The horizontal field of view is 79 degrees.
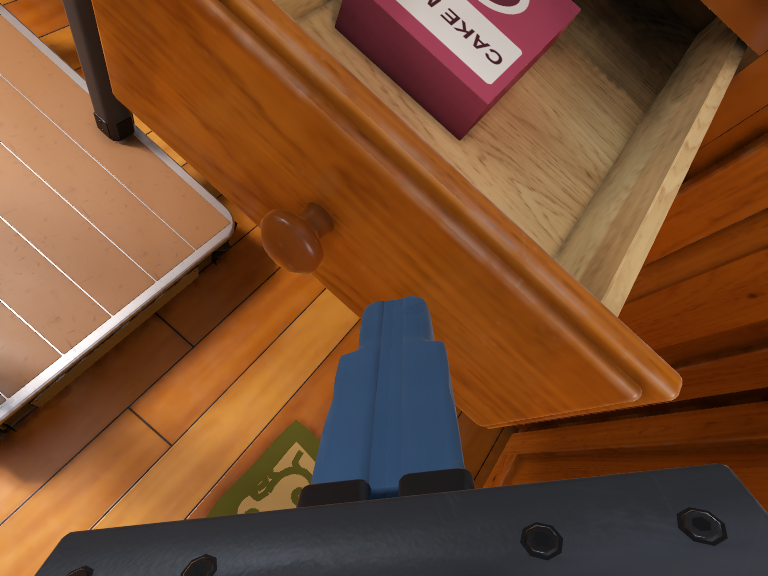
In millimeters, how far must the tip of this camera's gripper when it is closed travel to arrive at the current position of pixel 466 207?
57

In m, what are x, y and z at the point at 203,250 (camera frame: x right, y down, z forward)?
(-0.339, -0.070, 0.868)

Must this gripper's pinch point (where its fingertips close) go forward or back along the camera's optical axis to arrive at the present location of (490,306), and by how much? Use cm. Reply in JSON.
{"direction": "forward", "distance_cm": 4.2}

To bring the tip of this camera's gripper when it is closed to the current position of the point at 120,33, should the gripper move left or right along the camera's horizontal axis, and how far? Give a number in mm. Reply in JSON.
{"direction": "left", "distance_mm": 133}

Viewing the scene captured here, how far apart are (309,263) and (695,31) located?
23.53 inches

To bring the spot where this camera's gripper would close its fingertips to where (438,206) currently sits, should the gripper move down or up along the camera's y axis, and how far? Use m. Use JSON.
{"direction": "up", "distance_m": 0.047}

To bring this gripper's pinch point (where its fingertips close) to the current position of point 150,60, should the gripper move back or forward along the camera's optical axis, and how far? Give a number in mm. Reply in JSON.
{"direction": "forward", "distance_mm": 70}

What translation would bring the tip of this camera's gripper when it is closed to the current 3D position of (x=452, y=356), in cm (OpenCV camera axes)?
(3.0, 2.0, 8.9)

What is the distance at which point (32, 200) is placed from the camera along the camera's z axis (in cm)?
79.3

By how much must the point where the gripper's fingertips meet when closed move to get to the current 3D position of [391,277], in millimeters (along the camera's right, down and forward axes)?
(-2, -21, 73)

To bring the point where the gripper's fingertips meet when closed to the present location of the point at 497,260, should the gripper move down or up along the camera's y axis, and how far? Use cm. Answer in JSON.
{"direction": "up", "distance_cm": 2.7}

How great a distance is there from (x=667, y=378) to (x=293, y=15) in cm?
32.1

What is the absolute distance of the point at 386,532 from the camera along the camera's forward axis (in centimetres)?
5.9

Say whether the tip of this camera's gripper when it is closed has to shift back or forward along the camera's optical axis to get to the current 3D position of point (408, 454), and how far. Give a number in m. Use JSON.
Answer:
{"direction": "back", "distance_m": 0.069}

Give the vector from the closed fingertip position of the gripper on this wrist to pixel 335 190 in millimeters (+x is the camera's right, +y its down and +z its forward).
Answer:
(-27, -59, 52)

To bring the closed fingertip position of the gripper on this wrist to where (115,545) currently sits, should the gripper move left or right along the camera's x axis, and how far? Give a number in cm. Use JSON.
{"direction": "left", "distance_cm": 4.4}

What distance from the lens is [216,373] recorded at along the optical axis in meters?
0.93

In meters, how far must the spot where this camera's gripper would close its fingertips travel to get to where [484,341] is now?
0.07

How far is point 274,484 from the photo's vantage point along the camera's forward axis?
891 millimetres
